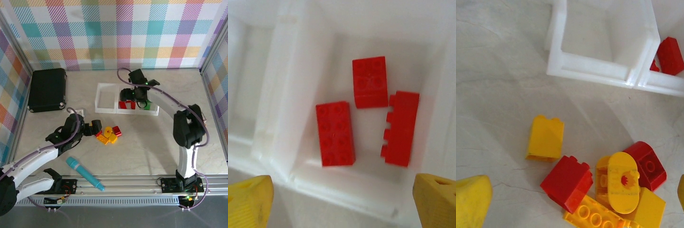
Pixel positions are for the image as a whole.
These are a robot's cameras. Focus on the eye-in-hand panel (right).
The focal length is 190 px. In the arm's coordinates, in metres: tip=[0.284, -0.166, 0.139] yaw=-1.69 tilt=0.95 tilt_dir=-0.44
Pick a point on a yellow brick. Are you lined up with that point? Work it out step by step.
Yellow brick: at (545, 138)
Where the gripper would land if it went straight down: (543, 191)
Offset right in the image ≈ -0.004 m
Offset up in the image ≈ 0.049 m
Image right, in the arm's axes = (cos(yaw), sin(yaw)) = (cos(-1.69), sin(-1.69)) = (-0.119, -0.993)
Image up, in the arm's axes = (-sin(yaw), cos(yaw)) = (0.993, -0.119)
Move = offset right * image right + offset up * image up = -0.004 * (-0.119, -0.993) + 0.049 * (0.993, -0.119) = (0.049, -0.002) m
New position = tip + move = (0.284, -0.166) + (0.049, -0.002) = (0.333, -0.168) m
Distance to move = sqrt(0.049^2 + (-0.002)^2) = 0.049 m
Lined up (within 0.02 m)? 0.049 >= 0.02, so no
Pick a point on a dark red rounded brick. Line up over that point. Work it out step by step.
Dark red rounded brick: at (647, 164)
Where the gripper would land if it went straight down: (543, 191)
Offset right in the image ≈ 0.129 m
Offset up in the image ≈ 0.033 m
Image right, in the arm's axes = (cos(yaw), sin(yaw)) = (cos(-1.69), sin(-1.69)) = (-0.119, -0.993)
Image up, in the arm's axes = (-sin(yaw), cos(yaw)) = (0.993, -0.119)
Move = offset right * image right + offset up * image up = 0.129 * (-0.119, -0.993) + 0.033 * (0.993, -0.119) = (0.017, -0.132) m
New position = tip + move = (0.284, -0.166) + (0.017, -0.132) = (0.301, -0.298) m
Distance to move = sqrt(0.017^2 + (-0.132)^2) = 0.133 m
Lined up before moving (within 0.02 m)? 0.133 >= 0.02, so no
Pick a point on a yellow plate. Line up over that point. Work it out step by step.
Yellow plate: at (595, 218)
Where the gripper would land if it went straight down: (543, 191)
Offset right in the image ≈ 0.060 m
Offset up in the image ≈ -0.026 m
Image right, in the arm's axes = (cos(yaw), sin(yaw)) = (cos(-1.69), sin(-1.69)) = (-0.119, -0.993)
Image up, in the arm's axes = (-sin(yaw), cos(yaw)) = (0.993, -0.119)
Move = offset right * image right + offset up * image up = 0.060 * (-0.119, -0.993) + (-0.026) * (0.993, -0.119) = (-0.033, -0.056) m
New position = tip + move = (0.284, -0.166) + (-0.033, -0.056) = (0.251, -0.222) m
Distance to move = sqrt((-0.033)^2 + (-0.056)^2) = 0.065 m
Lined up before moving (within 0.02 m)? 0.065 >= 0.02, so no
